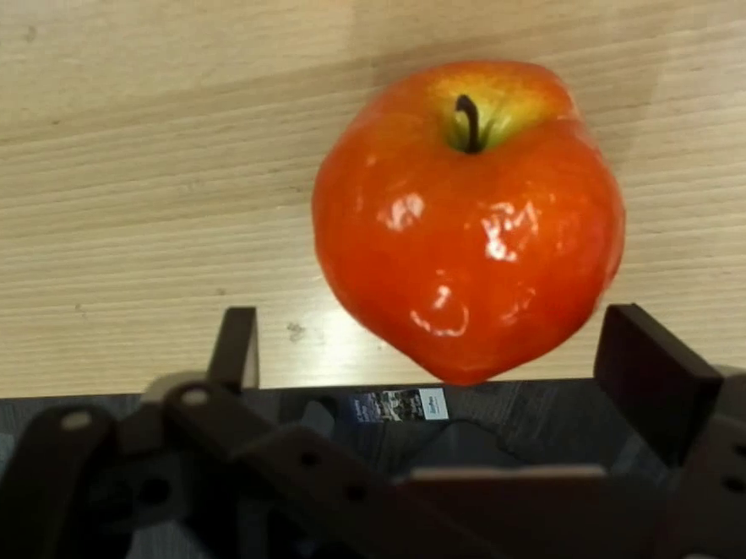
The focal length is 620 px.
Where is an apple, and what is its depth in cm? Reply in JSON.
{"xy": [469, 212], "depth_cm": 13.4}
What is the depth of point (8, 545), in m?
0.08
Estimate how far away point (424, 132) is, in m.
0.14
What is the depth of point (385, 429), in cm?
138.2
